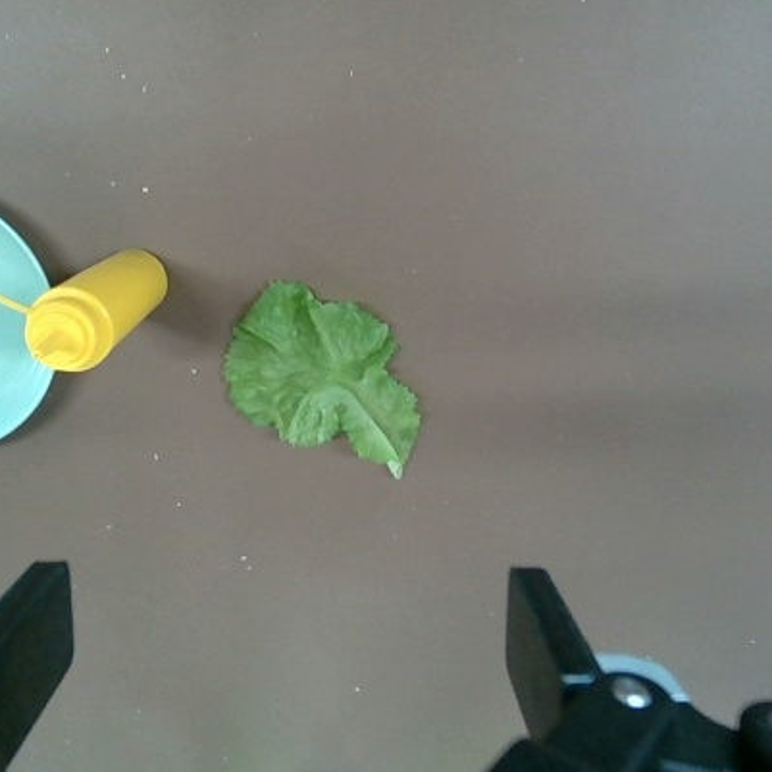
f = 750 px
Q: Seen from the camera, does reaching the green lettuce leaf from its right put the hand between the yellow squeeze bottle at (81, 318) and the green lettuce leaf?
[A] no
[B] yes
A: [A]
Q: Which would a vertical shutter slit moving right-to-left across the frame expose first, the green lettuce leaf or the yellow squeeze bottle at (81, 318)?
[A] the green lettuce leaf
[B] the yellow squeeze bottle
A: [A]
